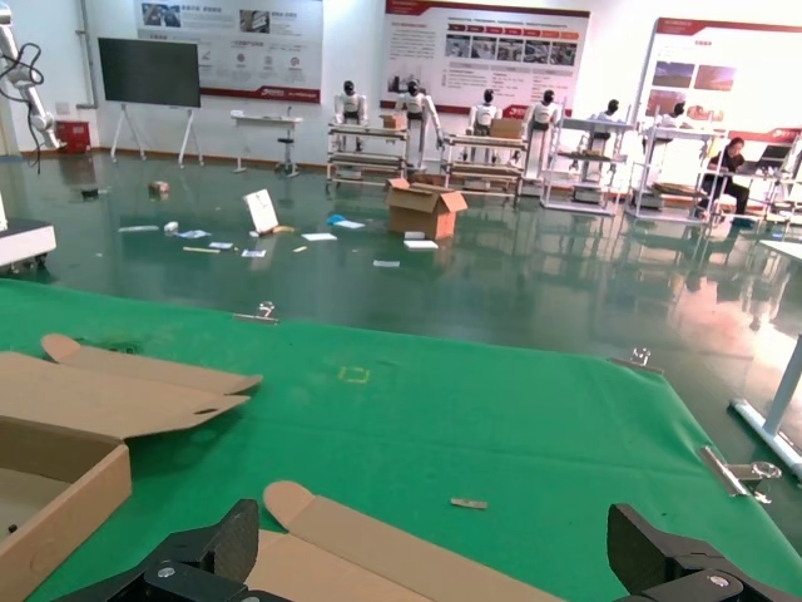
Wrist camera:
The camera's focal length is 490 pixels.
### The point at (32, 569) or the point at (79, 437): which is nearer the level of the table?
the point at (32, 569)

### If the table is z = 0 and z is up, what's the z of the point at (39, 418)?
5.1 centimeters

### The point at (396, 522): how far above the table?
0.0 centimeters

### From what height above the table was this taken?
31.9 centimeters

